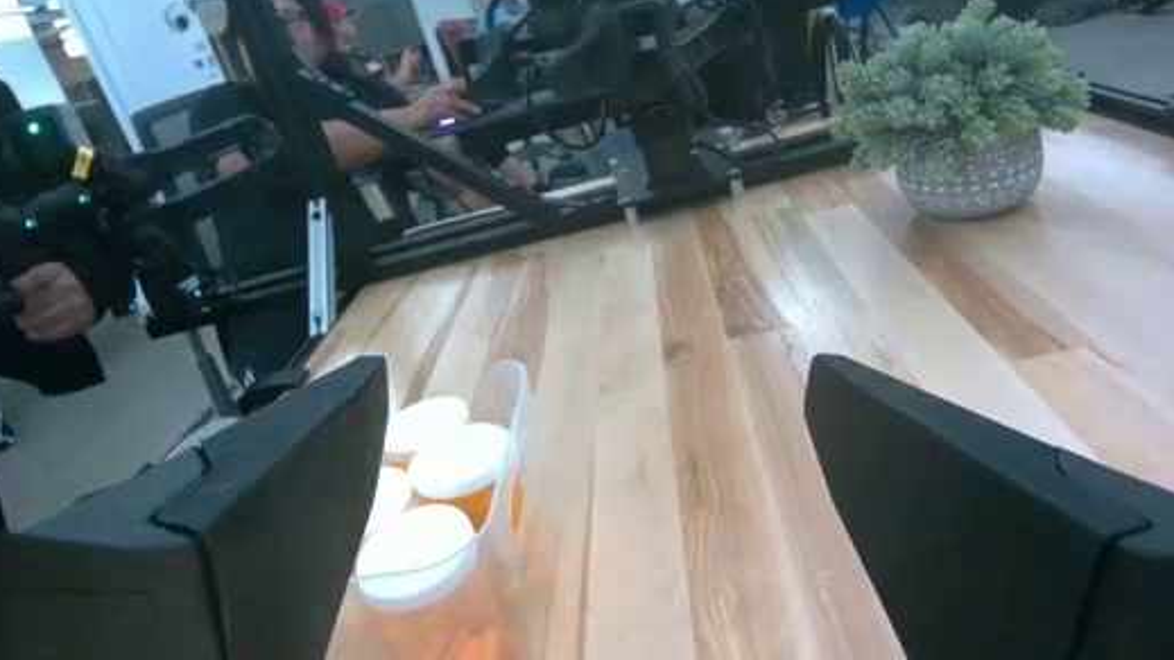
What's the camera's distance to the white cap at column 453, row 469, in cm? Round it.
30cm.
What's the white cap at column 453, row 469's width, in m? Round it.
0.04m.
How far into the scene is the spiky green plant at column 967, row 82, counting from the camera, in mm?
452mm.
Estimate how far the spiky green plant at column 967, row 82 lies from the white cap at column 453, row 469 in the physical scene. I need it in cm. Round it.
39cm.
